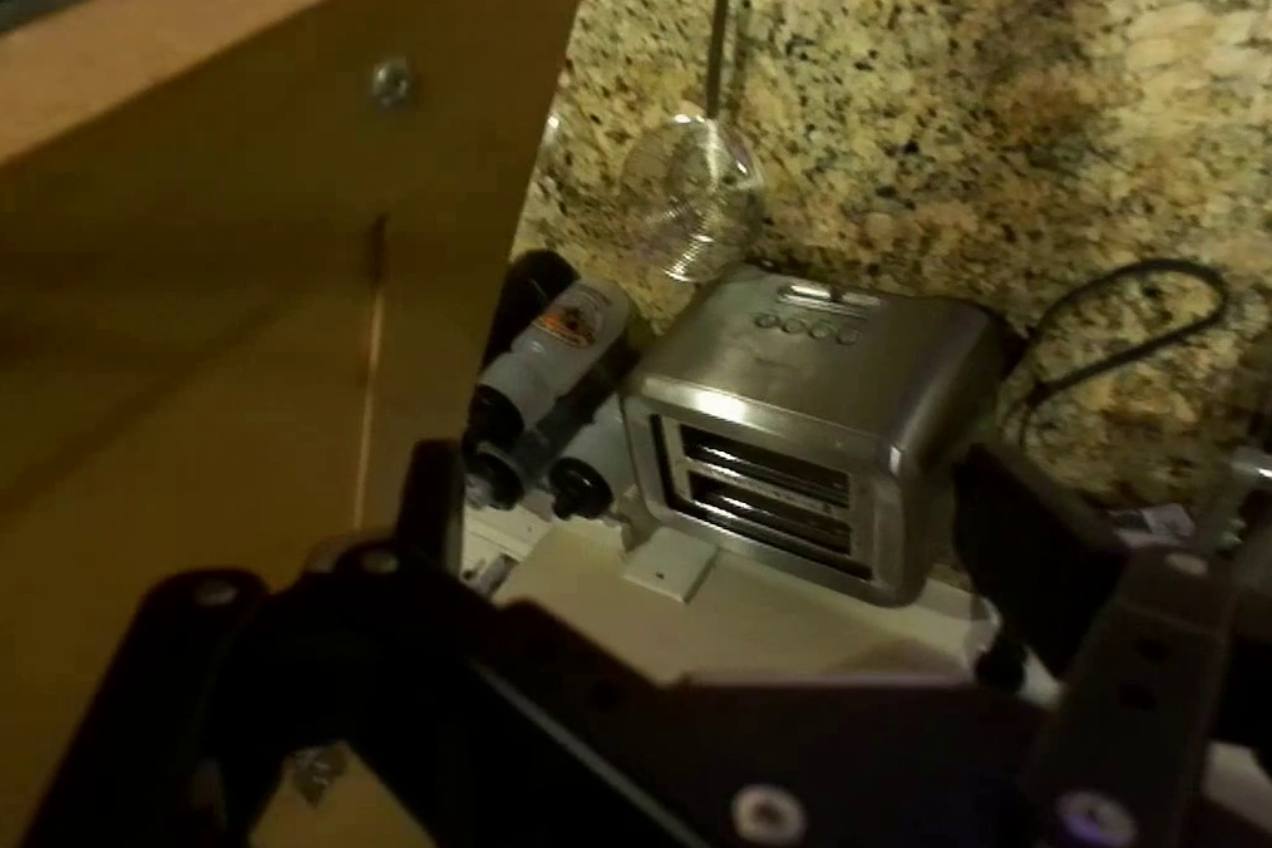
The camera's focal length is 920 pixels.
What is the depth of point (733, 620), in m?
0.842
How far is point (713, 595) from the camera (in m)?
0.868
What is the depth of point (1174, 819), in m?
0.069
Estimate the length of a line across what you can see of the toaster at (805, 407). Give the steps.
Real size ≈ 24.4 cm
Endpoints: (756, 559), (844, 289)
Size in pixels = √((844 - 756)² + (559 - 289)²) = 284 px
